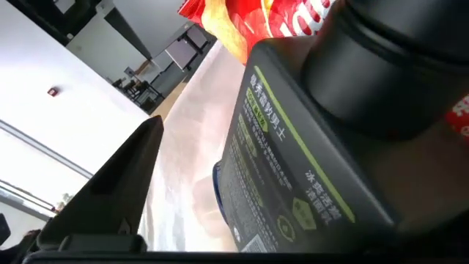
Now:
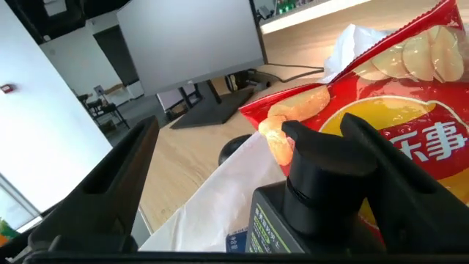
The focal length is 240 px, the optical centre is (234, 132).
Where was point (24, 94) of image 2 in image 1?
[68, 93]
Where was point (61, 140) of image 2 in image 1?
[111, 125]
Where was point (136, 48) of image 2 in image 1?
[127, 8]
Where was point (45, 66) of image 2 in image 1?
[74, 62]
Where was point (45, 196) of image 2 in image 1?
hidden
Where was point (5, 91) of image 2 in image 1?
[52, 94]
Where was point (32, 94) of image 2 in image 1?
[74, 91]
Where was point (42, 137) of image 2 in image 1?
[95, 127]
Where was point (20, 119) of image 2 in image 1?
[73, 116]
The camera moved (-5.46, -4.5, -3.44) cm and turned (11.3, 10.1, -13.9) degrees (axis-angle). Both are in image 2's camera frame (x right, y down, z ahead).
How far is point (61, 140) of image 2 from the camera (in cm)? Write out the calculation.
Match in image 1: (111, 125)
Lens distortion: small
With the camera's turn undone = (111, 125) rotated by (-11.3, -10.1, 13.9) degrees = (52, 136)
Disparity in x = 52 - 61 = -9 px, too small to triangulate
Estimated depth: about 247.2 cm
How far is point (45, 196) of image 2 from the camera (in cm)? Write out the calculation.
Match in image 1: hidden, so can't triangulate
Estimated depth: about 241.5 cm
